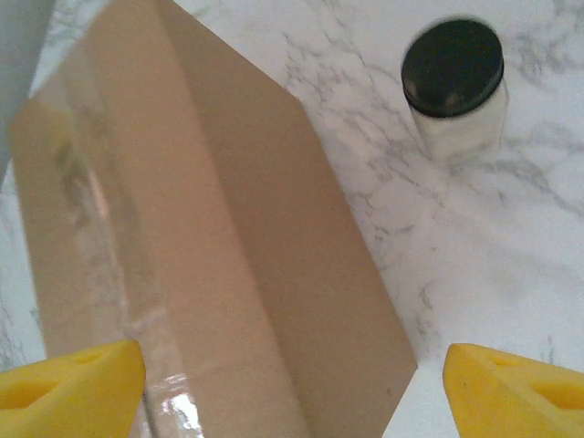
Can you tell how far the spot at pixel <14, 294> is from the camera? about 19.3 inches
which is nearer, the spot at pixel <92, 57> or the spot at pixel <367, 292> the spot at pixel <92, 57>
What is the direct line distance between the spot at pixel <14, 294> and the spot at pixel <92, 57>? about 18.1 inches
